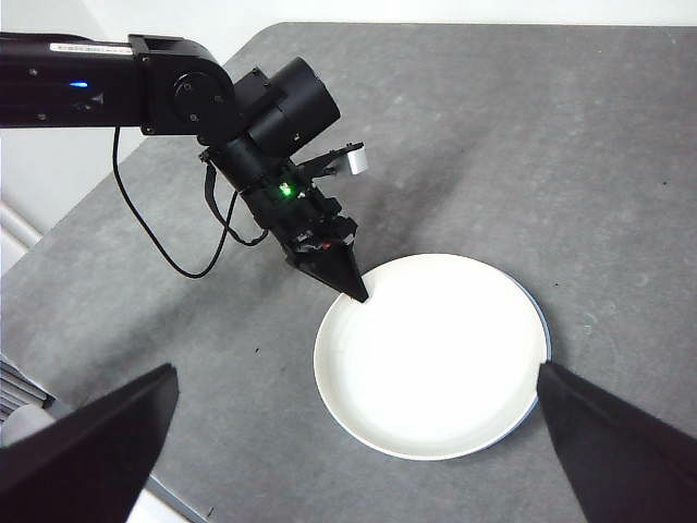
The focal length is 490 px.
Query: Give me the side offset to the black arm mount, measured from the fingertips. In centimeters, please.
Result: 13.7 left
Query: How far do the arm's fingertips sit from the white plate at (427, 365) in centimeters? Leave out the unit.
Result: 33.7
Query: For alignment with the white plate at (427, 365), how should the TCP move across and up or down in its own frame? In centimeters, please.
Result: 6.4 right, 18.0 down
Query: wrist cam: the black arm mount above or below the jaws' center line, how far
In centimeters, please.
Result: 6.2 up
